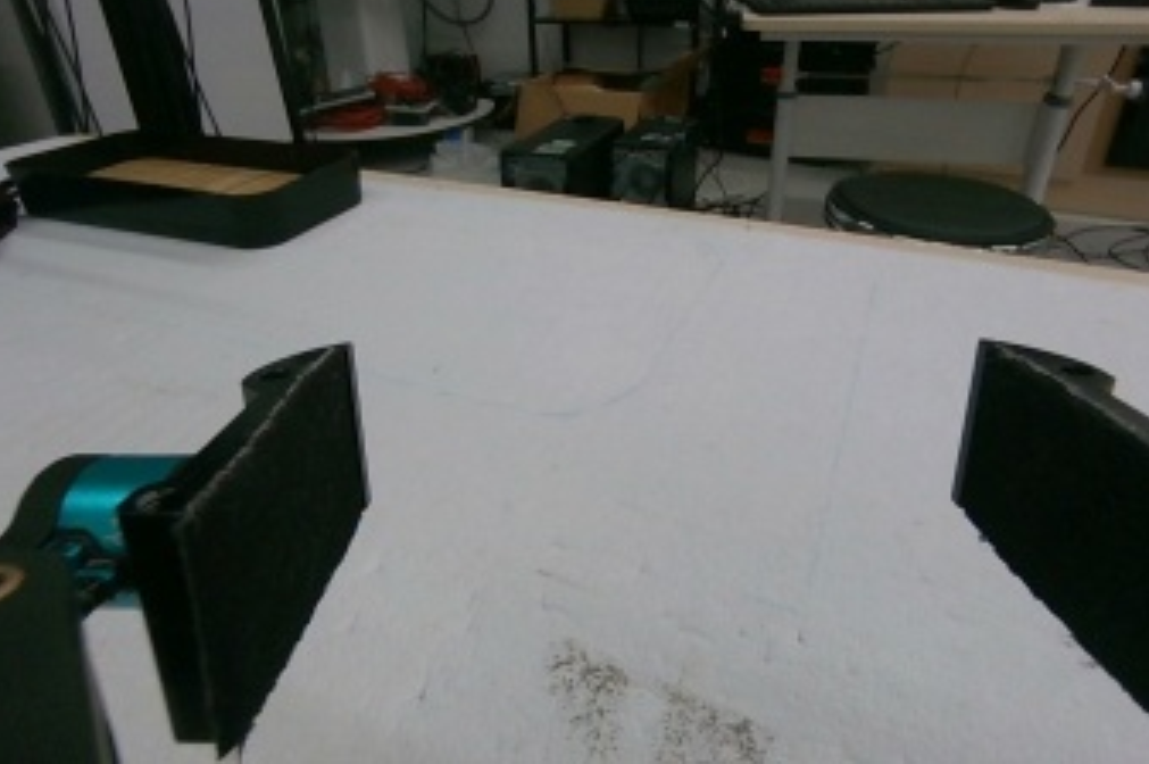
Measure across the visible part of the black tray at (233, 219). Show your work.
Actual size ≈ 20.1 cm
Edges: (14, 179), (358, 200)
Size in pixels = √((358 − 14)² + (200 − 179)²) = 345 px
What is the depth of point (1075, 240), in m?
2.09
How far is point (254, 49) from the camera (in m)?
1.58
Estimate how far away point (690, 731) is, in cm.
15.3
